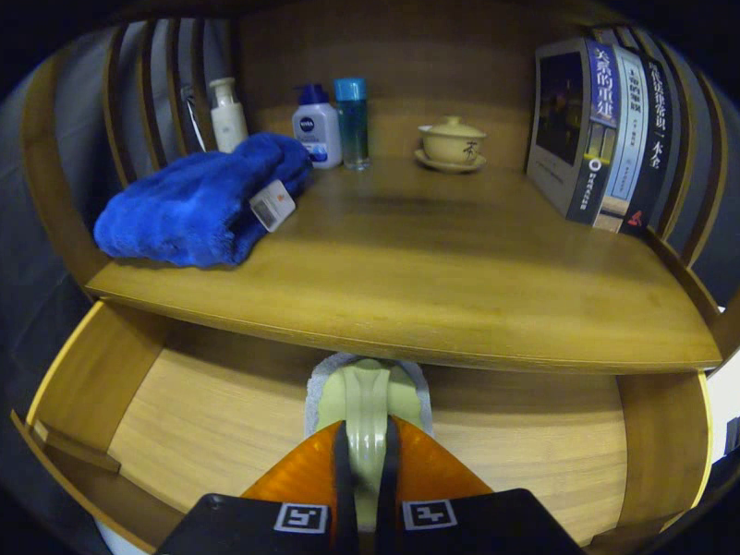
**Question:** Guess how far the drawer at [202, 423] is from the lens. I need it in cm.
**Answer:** 21.5 cm

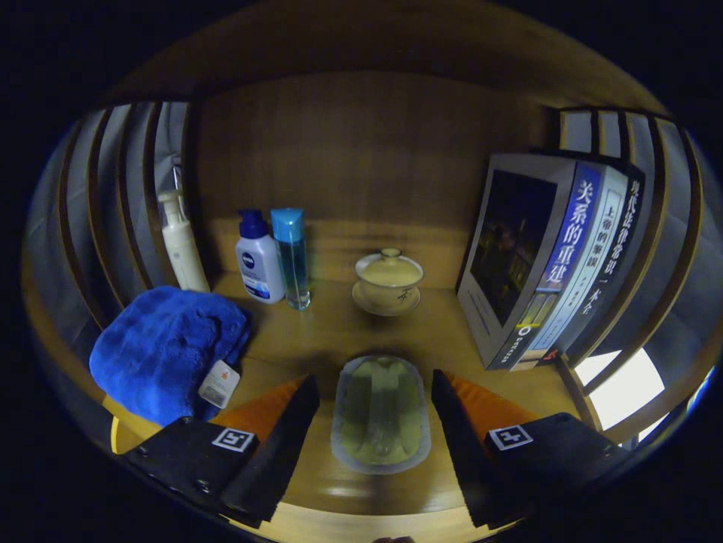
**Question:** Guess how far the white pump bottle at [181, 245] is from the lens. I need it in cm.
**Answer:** 28.1 cm

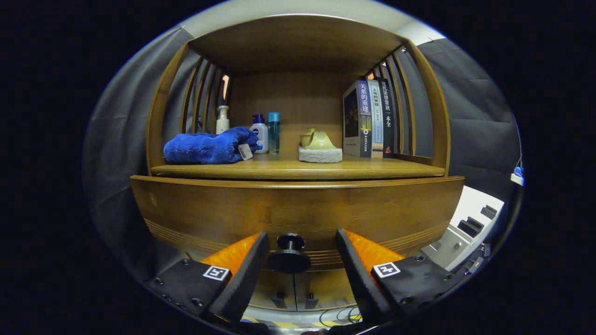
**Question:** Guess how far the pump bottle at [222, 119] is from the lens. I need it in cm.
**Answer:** 43.1 cm

